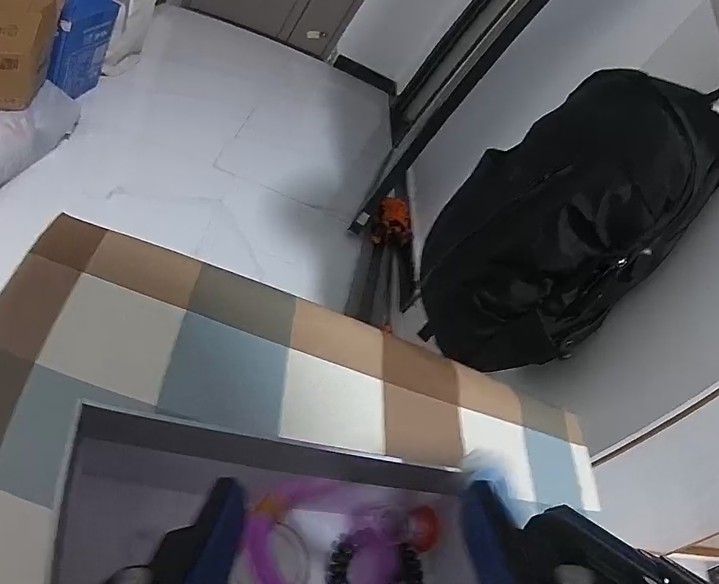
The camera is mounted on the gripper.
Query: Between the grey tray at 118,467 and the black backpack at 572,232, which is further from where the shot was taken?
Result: black backpack
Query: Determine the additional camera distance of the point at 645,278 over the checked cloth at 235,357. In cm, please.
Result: 21
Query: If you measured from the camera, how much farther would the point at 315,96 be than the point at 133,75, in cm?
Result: 53
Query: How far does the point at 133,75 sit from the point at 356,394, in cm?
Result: 142
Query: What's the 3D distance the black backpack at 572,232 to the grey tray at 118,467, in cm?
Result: 44
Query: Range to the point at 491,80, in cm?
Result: 112
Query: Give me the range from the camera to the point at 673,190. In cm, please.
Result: 36
